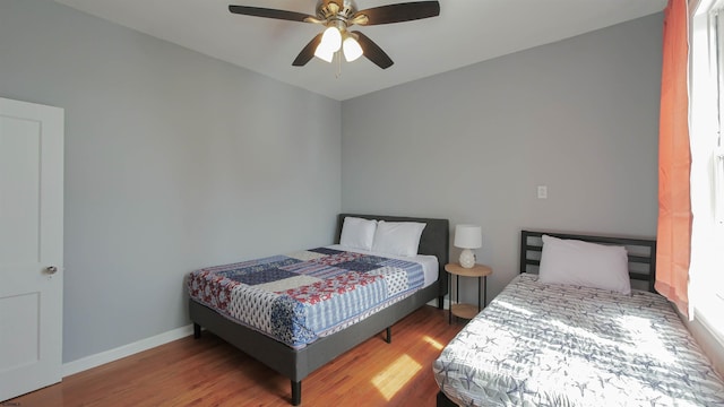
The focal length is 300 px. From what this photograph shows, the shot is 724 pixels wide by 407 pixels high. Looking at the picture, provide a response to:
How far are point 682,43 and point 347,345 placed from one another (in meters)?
2.75

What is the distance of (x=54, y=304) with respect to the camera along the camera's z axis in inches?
81.6

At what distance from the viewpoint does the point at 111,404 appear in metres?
1.89

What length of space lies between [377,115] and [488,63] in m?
1.48

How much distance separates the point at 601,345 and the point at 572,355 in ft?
0.75

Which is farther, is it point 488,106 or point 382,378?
point 488,106

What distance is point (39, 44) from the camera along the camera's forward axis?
2.09 metres

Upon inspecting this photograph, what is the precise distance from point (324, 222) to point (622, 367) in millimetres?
3454

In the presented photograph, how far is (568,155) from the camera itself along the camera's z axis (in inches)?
106

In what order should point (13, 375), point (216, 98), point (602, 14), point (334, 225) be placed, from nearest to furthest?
point (13, 375) < point (602, 14) < point (216, 98) < point (334, 225)

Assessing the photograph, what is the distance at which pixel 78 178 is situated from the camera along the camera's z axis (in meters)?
2.24

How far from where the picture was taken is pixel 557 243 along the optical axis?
256cm

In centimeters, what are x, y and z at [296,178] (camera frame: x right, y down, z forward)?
(-85, -33, 388)

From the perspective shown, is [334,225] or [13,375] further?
[334,225]

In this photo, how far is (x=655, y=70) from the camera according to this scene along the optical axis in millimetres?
2332

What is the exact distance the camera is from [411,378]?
214 cm

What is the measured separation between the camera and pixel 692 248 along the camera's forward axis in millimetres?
1504

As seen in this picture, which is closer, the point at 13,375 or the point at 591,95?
the point at 13,375

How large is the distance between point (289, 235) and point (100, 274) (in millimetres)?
1847

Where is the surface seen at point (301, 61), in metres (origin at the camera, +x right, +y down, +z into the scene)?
(-0.49, -1.15, 2.40)

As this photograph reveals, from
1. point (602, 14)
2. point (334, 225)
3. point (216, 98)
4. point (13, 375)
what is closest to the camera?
point (13, 375)

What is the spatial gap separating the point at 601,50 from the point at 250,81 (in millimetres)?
3394

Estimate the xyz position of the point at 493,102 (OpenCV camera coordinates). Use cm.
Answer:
(139, -107, 311)
